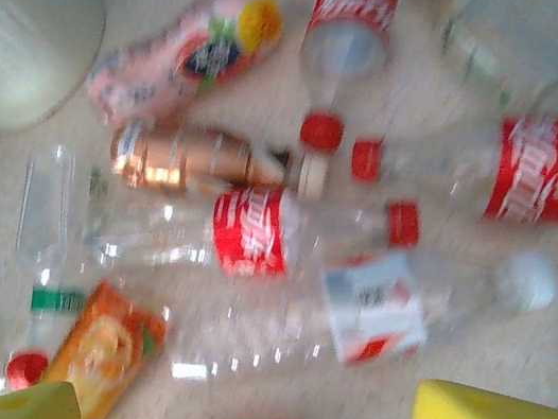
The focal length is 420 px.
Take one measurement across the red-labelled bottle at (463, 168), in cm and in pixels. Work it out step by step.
True span ~ 5.3 cm
Edges: (463, 122), (463, 208)
Span in the image = 208 - 122 = 86 px
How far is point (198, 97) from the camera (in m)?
0.374
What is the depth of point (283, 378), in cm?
29.4
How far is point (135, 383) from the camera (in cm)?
32.7
